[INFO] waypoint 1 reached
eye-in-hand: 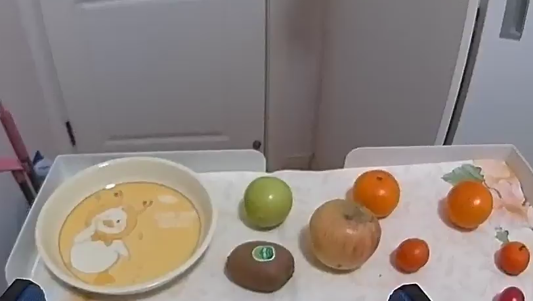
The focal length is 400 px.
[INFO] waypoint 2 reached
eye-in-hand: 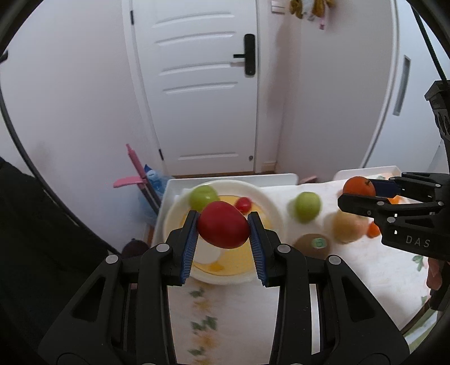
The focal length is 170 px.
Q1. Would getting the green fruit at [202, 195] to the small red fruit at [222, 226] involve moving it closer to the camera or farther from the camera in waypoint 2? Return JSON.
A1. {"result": "closer"}

